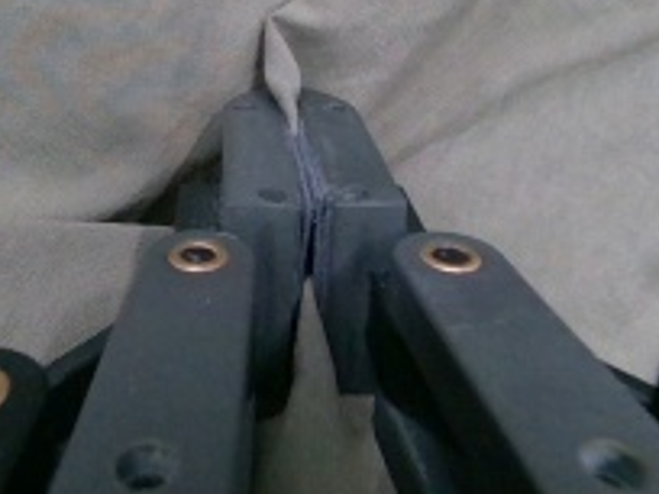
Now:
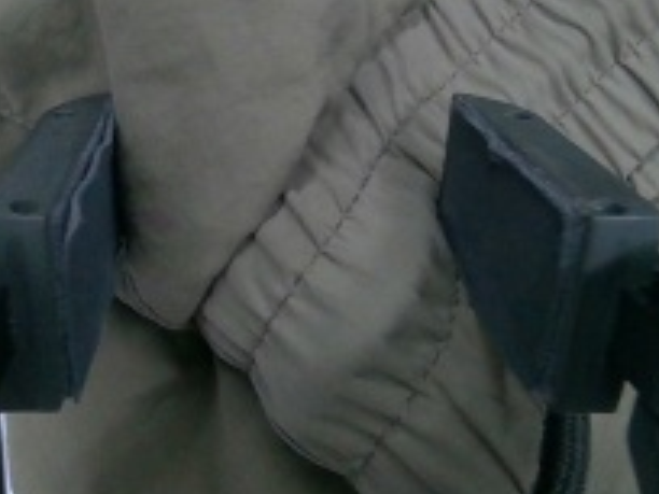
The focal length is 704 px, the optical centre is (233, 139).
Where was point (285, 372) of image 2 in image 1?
out of view
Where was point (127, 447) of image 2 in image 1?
out of view
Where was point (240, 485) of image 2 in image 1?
out of view
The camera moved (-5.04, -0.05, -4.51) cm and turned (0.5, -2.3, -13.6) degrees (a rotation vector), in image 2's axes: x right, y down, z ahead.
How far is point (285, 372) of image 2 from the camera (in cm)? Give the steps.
Same point in image 1: out of view, so can't triangulate
Depth ~ 9.6 cm
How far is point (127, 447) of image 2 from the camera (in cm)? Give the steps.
Same point in image 1: out of view, so can't triangulate
Depth ~ 10.9 cm
